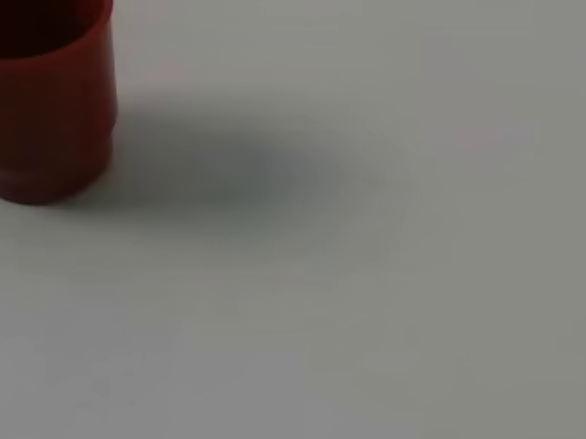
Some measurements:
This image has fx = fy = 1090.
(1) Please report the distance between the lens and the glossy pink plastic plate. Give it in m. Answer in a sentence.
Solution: The camera can't see the glossy pink plastic plate from here.
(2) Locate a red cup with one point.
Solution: (20,76)
